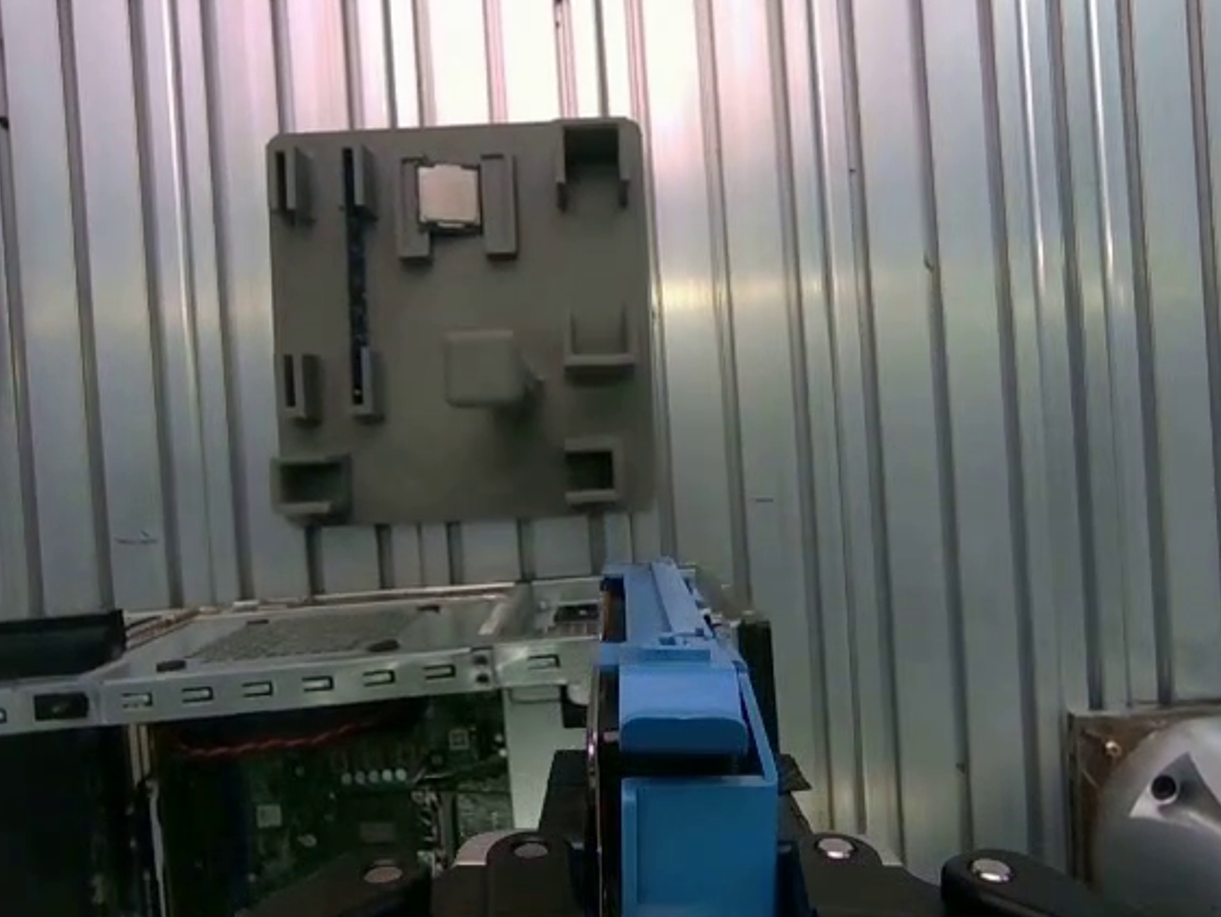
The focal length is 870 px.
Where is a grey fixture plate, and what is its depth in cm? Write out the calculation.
Location: (466, 266)
Edges: (455, 128), (465, 517)
Size in pixels = √((465 - 455)² + (517 - 128)²) = 389 px
Physical size ≈ 21.5 cm
Depth = focal length × physical size / size in pixels = 870 × 21.5 / 389 = 48.1 cm
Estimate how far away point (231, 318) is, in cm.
48.8
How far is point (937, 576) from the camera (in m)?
0.489
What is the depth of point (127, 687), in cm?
31.0
